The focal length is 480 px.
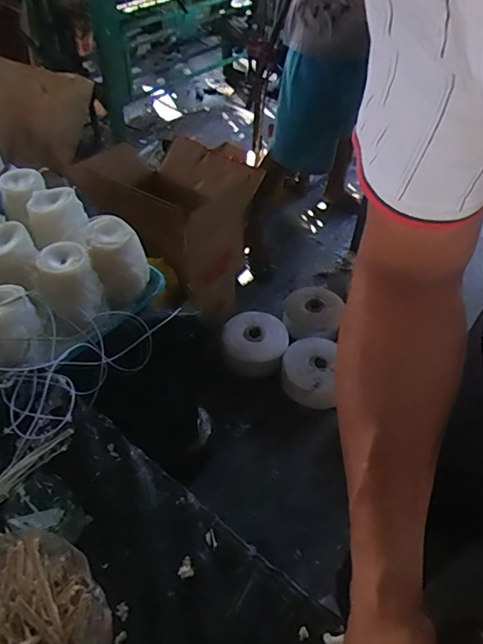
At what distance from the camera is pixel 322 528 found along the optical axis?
3.813 feet

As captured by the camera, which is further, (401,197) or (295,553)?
(295,553)

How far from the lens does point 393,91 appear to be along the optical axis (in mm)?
264

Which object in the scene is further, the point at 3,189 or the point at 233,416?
the point at 233,416

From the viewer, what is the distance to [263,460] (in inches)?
54.89

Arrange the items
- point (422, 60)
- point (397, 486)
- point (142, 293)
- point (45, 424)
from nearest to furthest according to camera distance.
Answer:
point (422, 60) → point (397, 486) → point (45, 424) → point (142, 293)

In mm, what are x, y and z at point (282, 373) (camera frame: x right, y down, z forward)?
(130, 161, 1498)

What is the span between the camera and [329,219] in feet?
7.14

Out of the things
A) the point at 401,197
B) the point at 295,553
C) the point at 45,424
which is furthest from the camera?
the point at 295,553

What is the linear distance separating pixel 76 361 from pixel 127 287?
0.13 meters

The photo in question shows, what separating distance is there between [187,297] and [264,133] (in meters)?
1.20

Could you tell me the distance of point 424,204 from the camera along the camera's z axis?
0.29 metres

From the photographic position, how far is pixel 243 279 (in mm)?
1855

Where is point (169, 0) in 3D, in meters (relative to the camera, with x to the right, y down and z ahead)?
(-0.323, -1.434, 2.132)

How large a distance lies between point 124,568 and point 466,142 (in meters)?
0.41

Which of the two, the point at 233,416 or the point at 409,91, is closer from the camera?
the point at 409,91

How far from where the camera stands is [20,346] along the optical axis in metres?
0.53

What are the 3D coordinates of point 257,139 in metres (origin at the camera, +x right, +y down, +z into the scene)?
(0.072, -0.827, 2.168)

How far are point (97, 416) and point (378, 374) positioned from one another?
0.992 ft

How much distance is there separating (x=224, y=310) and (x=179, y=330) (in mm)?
869

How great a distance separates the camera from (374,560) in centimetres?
31.0

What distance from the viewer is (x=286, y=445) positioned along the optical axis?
4.666ft

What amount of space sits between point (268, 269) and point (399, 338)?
1564mm
